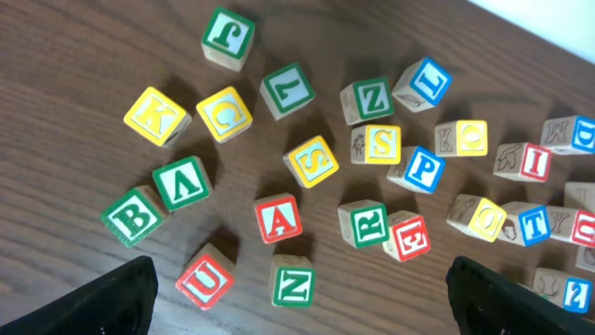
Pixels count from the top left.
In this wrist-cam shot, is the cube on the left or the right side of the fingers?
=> left
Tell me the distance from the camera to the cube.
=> 22.0cm
